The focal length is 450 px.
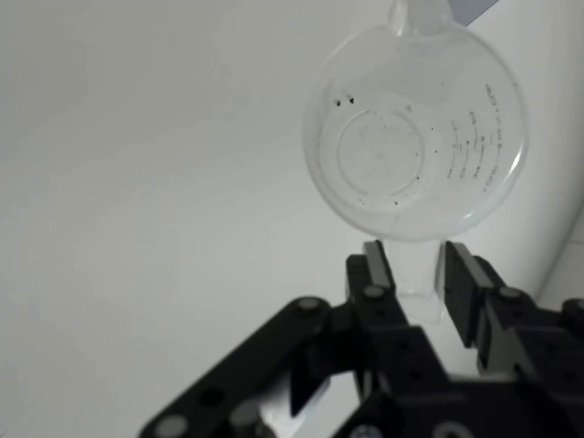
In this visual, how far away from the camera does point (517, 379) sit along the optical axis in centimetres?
9.5

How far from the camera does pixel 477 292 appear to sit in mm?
126

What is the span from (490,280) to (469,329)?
0.016 metres

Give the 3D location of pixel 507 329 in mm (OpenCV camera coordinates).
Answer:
(52, 27, 104)

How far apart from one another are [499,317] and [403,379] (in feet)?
0.135

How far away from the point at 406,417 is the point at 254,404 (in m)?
0.029

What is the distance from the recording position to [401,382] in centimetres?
8.6

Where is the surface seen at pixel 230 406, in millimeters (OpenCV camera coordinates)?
(-11, 36, 86)

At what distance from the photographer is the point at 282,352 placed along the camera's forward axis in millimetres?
101

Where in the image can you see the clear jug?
(379, 152)

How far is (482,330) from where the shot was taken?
12.5cm

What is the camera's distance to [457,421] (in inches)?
2.86

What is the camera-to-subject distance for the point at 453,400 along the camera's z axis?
7.9 cm

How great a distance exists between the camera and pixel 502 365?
10.6cm
